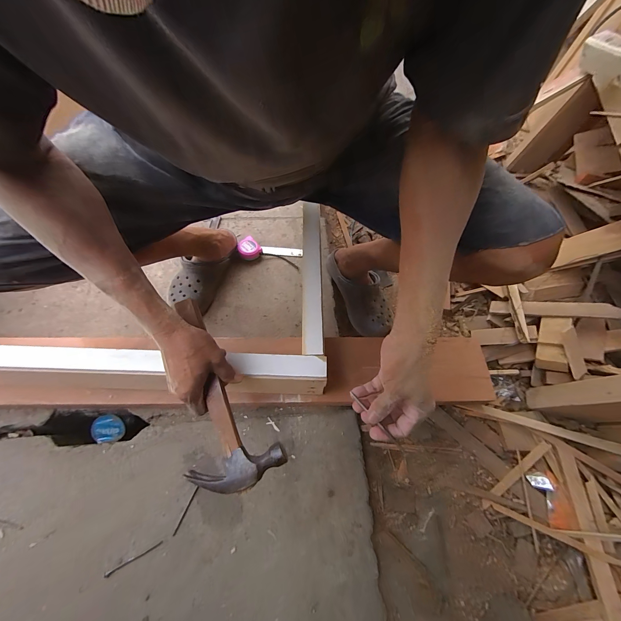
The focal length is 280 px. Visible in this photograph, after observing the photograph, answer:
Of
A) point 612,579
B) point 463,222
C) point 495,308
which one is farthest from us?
point 495,308

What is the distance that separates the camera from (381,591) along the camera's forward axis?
1.663ft

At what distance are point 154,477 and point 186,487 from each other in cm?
7.2

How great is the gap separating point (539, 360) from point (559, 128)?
0.705 m

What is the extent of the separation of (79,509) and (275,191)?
708 mm

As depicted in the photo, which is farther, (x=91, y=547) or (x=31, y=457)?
(x=31, y=457)

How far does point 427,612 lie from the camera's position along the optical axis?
49.7 cm

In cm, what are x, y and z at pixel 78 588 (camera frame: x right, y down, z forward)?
(-41.2, 49.4, 49.6)

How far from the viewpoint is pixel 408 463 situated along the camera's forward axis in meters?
0.623

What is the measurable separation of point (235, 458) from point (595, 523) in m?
0.668

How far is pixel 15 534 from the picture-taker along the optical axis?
521 mm

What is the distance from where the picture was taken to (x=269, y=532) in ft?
1.781

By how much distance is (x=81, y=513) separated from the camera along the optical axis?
54.4 centimetres

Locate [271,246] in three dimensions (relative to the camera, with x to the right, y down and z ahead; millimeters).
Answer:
(-119, -197, 857)

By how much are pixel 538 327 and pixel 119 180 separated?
2.837ft

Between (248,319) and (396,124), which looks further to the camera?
(248,319)

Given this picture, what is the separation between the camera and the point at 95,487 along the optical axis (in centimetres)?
56.1

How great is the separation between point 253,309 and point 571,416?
2.540 ft

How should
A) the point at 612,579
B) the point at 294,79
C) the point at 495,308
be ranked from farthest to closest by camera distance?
the point at 495,308, the point at 612,579, the point at 294,79

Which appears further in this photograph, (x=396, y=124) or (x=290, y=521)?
(x=290, y=521)

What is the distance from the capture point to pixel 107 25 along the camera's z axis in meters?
0.174

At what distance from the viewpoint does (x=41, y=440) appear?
60.9cm

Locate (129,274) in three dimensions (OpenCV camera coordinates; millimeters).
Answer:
(-231, -46, 356)
